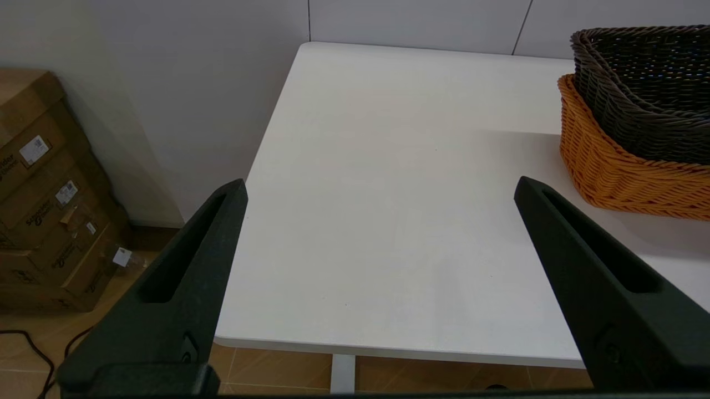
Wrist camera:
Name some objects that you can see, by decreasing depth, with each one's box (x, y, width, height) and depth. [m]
1. brown cardboard box: [0, 224, 122, 88]; 0.951 m
2. brown cardboard box: [0, 198, 127, 88]; 0.842 m
3. brown cardboard box: [0, 154, 110, 95]; 0.776 m
4. brown cardboard box: [0, 101, 89, 100]; 0.754 m
5. brown cardboard box: [0, 69, 64, 77]; 0.714 m
6. dark brown wicker basket: [572, 25, 138, 140]; 0.445 m
7. orange wicker basket: [558, 74, 152, 147]; 0.352 m

